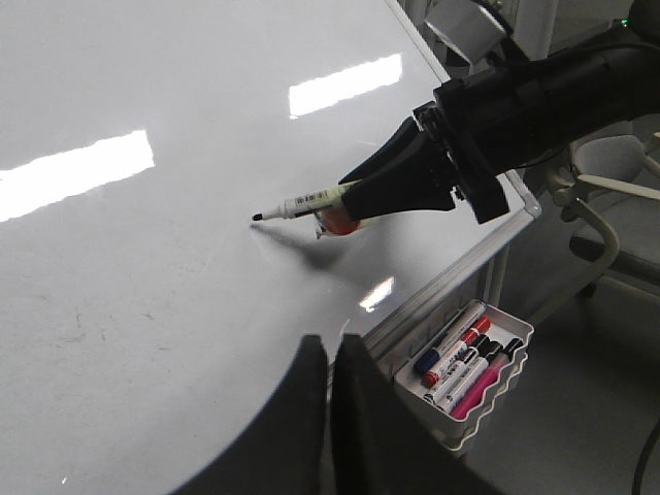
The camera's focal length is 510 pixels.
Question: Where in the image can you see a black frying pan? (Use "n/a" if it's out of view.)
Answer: n/a

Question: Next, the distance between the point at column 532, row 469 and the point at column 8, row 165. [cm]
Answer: About 133.0 cm.

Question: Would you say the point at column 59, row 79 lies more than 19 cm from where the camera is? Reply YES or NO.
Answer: YES.

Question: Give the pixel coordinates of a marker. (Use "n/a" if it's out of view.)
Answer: column 300, row 202

